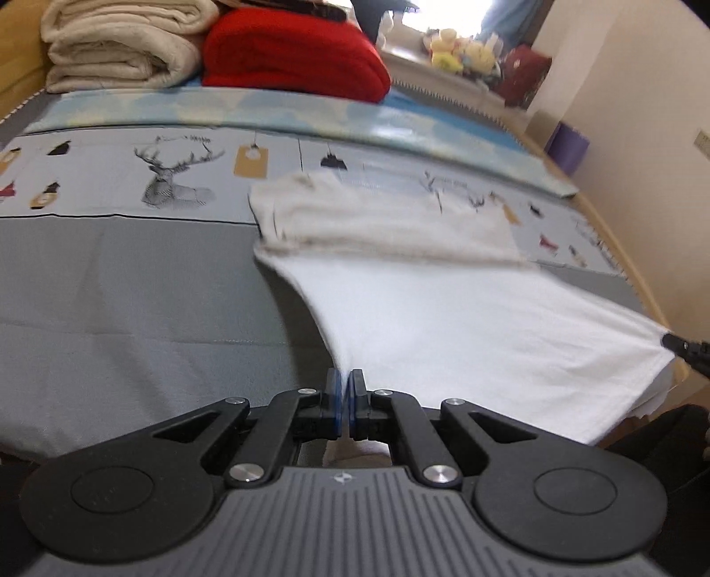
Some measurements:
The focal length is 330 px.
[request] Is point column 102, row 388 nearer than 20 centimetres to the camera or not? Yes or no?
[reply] No
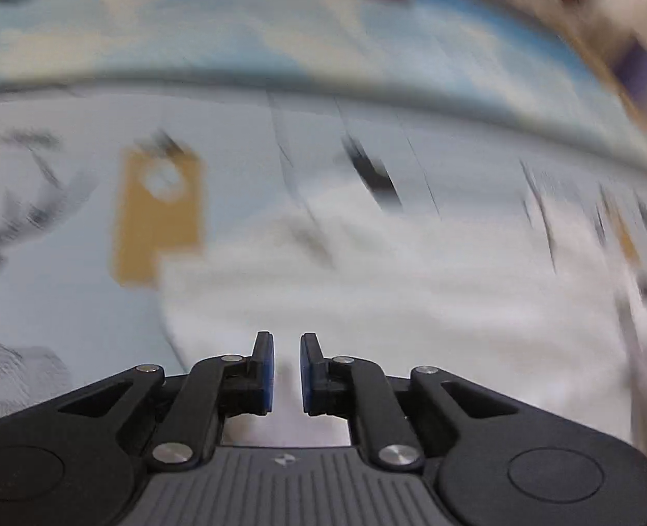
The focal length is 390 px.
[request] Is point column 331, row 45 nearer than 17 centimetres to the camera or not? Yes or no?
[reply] No
